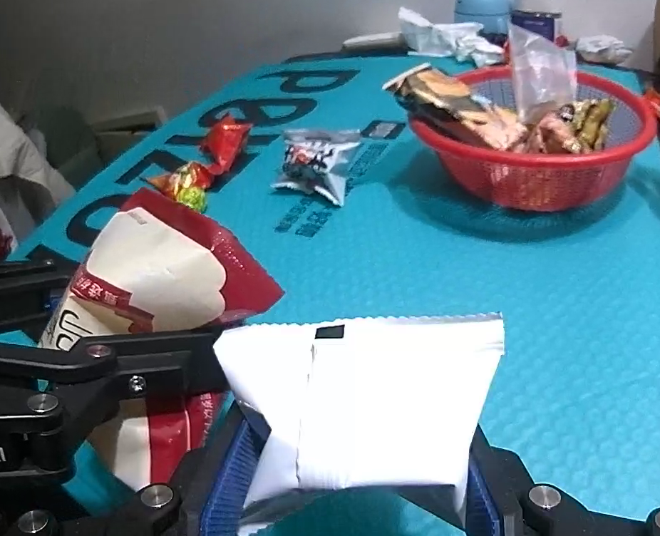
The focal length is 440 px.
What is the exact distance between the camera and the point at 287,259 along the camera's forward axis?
0.293 m

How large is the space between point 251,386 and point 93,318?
5.5 cm

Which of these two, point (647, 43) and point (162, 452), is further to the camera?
point (647, 43)

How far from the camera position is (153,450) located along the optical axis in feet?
0.366

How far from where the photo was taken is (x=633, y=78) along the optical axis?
0.409 meters

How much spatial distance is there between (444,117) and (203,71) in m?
0.792

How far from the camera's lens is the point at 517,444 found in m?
0.165

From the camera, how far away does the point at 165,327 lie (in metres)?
0.119

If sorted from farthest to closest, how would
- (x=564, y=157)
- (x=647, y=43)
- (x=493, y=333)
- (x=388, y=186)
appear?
(x=647, y=43) → (x=388, y=186) → (x=564, y=157) → (x=493, y=333)

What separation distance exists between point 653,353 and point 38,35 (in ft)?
5.237

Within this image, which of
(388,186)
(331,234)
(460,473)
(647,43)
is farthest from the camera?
(647,43)

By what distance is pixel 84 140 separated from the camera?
3.853ft

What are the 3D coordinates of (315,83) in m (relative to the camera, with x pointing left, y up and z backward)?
(0.022, 0.253, -0.562)

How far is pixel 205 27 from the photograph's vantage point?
80.0 cm

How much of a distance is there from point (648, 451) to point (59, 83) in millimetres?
1584

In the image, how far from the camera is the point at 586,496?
138mm

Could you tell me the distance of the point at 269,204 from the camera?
0.350 metres

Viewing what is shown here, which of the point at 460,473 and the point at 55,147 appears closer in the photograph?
the point at 460,473

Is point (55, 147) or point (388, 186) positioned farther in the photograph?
point (55, 147)

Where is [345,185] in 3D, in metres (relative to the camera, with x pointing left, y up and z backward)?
(-0.012, 0.065, -0.345)

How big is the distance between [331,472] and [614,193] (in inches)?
11.24

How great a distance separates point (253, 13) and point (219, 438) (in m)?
0.839

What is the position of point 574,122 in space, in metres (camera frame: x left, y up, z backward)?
(-0.164, 0.101, -0.253)
